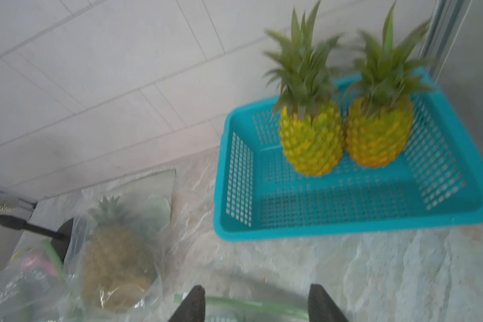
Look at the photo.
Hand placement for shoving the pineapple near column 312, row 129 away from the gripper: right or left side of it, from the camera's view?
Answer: left
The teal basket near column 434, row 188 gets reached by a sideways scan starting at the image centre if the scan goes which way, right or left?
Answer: right
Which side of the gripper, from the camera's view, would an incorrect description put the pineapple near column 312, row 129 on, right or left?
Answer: left
